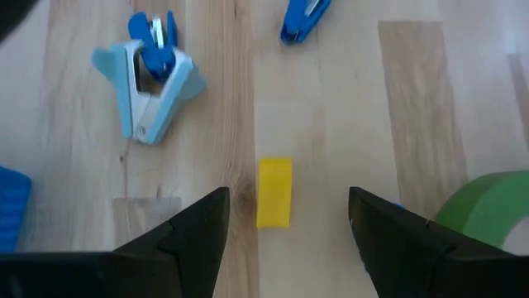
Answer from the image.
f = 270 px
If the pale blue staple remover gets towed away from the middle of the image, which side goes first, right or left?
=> Left
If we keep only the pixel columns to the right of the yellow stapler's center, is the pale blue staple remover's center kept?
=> No
